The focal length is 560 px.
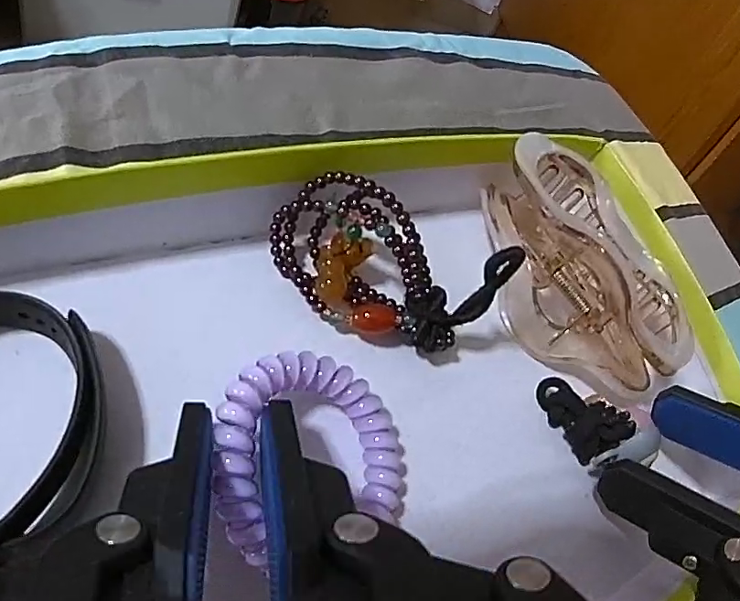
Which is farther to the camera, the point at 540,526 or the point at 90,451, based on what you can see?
the point at 540,526

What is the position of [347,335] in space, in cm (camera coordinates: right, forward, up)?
(-0.6, 15.7, -1.0)

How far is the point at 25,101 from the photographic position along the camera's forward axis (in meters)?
0.16

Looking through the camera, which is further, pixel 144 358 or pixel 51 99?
pixel 51 99

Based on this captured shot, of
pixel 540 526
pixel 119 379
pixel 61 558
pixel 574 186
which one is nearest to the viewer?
pixel 61 558

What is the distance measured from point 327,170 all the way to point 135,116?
0.243ft

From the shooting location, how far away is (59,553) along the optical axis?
65 millimetres

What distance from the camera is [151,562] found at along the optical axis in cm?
7.2

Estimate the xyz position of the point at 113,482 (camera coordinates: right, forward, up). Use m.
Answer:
(-0.056, 0.113, -0.043)

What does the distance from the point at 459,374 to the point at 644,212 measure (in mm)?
105

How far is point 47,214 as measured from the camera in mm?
117

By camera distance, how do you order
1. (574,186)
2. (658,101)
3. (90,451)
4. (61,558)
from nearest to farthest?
(61,558) < (90,451) < (574,186) < (658,101)

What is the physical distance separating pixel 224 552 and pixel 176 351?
0.171ft

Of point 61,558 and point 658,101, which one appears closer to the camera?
point 61,558

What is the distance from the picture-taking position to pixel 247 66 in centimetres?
20.3

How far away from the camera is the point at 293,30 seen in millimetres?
229

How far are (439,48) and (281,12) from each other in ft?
2.59

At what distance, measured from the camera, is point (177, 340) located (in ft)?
0.45

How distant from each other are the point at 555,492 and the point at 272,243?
0.11m

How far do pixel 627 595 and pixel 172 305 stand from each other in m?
0.17

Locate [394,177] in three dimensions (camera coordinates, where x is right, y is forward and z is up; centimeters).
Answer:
(0.8, 17.0, 3.7)

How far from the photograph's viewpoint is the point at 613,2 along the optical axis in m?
0.82

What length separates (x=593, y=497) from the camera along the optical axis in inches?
6.45
